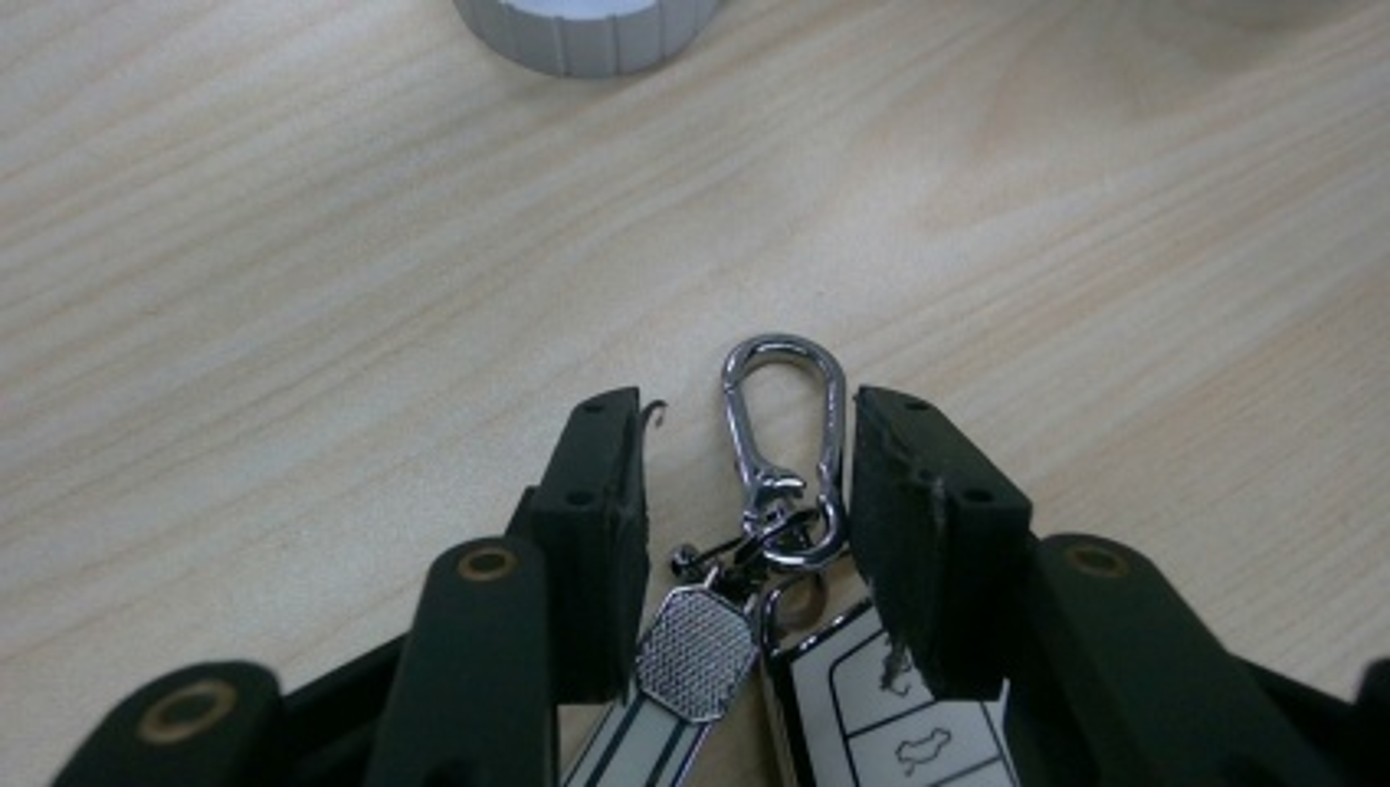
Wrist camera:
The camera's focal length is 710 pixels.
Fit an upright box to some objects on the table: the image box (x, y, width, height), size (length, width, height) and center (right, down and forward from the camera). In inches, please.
- silver carabiner keychain: [721, 334, 128, 237]; [1.4, 0.8, 0.6]; [0.6, 0.4, 4.7] in

